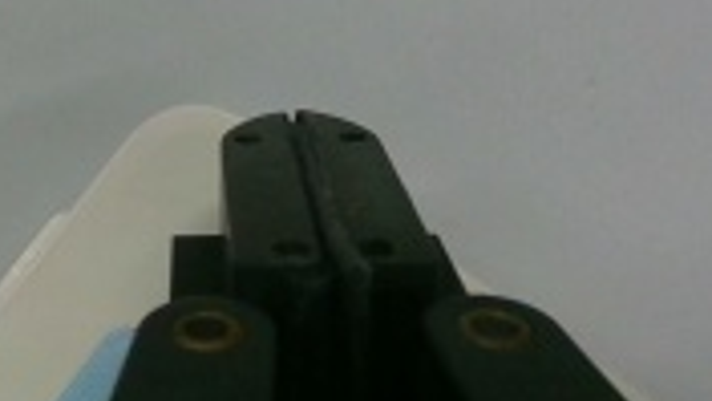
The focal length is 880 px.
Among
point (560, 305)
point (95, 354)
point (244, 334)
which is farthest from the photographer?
point (560, 305)

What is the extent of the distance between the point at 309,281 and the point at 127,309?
4.4 cm

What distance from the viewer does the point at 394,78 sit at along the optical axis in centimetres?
15.4

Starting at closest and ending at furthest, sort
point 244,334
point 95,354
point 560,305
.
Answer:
point 244,334
point 95,354
point 560,305

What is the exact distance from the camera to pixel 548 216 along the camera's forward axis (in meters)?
0.150

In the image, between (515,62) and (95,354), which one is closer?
(95,354)

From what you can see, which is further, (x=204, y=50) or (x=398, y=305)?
(x=204, y=50)

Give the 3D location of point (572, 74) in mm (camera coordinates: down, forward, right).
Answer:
(-22, 155, 36)

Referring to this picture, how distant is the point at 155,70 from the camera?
15.2 cm

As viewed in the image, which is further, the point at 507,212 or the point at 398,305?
the point at 507,212

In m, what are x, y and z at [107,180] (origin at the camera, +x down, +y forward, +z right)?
(-0.003, 0.117, -0.034)

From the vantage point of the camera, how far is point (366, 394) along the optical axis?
0.081 meters

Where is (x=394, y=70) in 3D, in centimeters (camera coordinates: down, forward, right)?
(-2.3, 15.4, 0.6)

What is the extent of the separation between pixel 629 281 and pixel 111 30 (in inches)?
3.81

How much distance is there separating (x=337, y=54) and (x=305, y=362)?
8.4 cm

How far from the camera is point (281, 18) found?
155mm

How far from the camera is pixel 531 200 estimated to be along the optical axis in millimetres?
150

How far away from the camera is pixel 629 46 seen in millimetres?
157

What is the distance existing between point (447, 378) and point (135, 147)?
2.53 inches

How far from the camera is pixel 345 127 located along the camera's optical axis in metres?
0.108

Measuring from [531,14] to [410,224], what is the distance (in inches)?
3.27

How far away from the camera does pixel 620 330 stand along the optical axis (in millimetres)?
147
